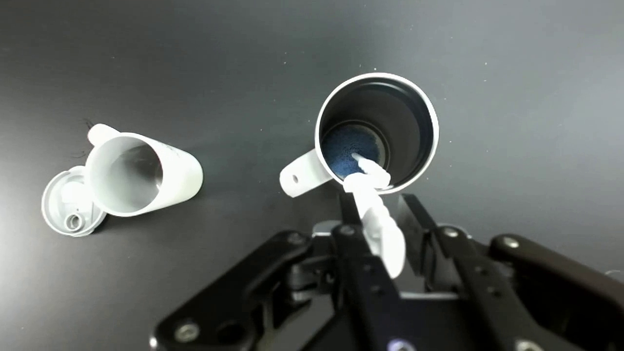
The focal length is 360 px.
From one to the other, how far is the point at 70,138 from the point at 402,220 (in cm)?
50.7

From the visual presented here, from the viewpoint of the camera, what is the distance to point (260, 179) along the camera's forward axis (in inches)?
19.08

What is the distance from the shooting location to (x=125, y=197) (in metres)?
0.408

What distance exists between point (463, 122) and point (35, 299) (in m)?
0.633

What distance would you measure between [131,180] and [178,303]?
182mm

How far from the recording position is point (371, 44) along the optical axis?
47.8 cm

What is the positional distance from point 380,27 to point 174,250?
0.411m

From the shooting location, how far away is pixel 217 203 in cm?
48.7

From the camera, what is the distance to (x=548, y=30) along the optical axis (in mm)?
469

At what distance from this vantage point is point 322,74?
48.1 centimetres

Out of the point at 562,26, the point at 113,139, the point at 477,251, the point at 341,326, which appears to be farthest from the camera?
the point at 562,26

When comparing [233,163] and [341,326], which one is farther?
[233,163]

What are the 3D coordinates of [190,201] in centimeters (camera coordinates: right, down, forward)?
(-16.8, 3.3, 48.8)

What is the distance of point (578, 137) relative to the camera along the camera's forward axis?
0.468 metres

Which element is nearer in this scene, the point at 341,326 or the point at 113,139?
the point at 341,326

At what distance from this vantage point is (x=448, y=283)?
106 mm

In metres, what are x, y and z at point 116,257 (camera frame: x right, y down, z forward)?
(-0.271, 0.110, 0.492)
